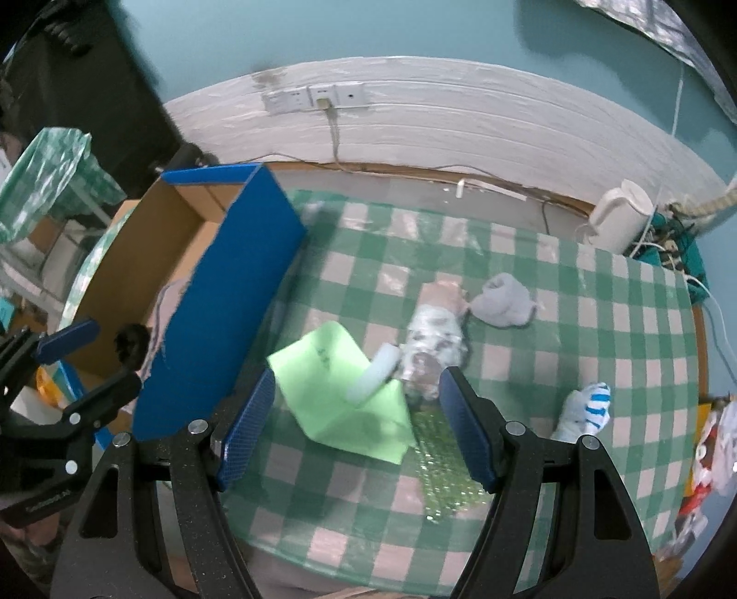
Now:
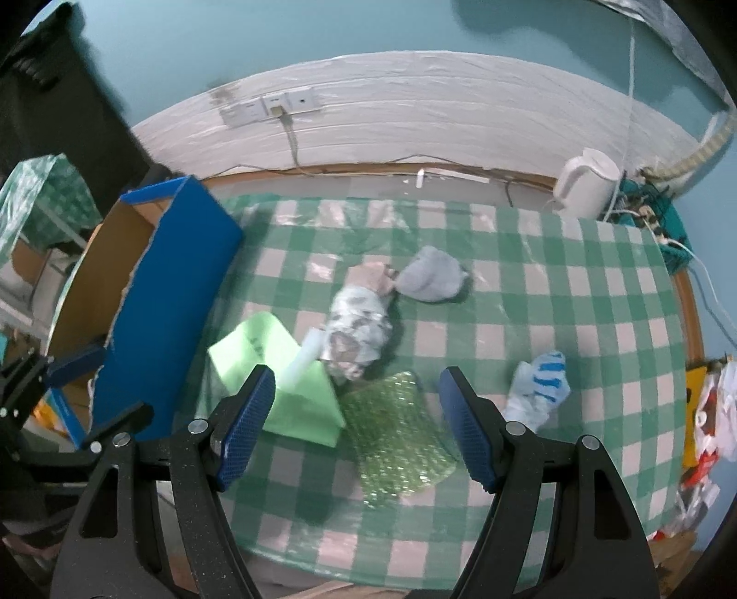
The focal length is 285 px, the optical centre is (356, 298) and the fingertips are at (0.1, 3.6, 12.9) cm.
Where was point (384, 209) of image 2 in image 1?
[458, 227]
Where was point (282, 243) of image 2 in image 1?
[351, 249]
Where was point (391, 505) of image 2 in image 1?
[449, 520]
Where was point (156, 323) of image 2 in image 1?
[213, 325]
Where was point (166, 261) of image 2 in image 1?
[230, 257]
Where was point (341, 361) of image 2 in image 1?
[422, 382]
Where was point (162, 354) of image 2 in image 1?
[215, 358]
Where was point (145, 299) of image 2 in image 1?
[203, 294]
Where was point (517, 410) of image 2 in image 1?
[569, 435]
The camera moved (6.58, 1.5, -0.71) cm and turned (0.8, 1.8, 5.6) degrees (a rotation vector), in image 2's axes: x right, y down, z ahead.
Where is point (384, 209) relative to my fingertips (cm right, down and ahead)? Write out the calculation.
Same point in image 1: (458, 227)
Lens distortion: too large to triangulate
Estimated depth ~ 31.4 cm
Right of the camera ~ 3.3 cm
Down from the camera ~ -10.2 cm
Offset = (right, down, depth) - fingertips = (3.3, -10.2, 31.4) - (0.1, 3.6, 12.9) = (3.2, -13.8, 18.5) cm
Between the fingers? no
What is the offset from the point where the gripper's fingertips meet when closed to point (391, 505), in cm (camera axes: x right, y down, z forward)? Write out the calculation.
Same point in image 1: (449, 520)
Lens distortion: too large to triangulate
Estimated depth ~ 19.5 cm
Right of the camera ~ 3.0 cm
Down from the camera ~ 17.7 cm
Offset = (right, down, depth) - fingertips = (3.0, 17.7, 19.5) - (0.1, 3.6, 12.9) = (2.9, 14.1, 6.6) cm
Between the fingers? no
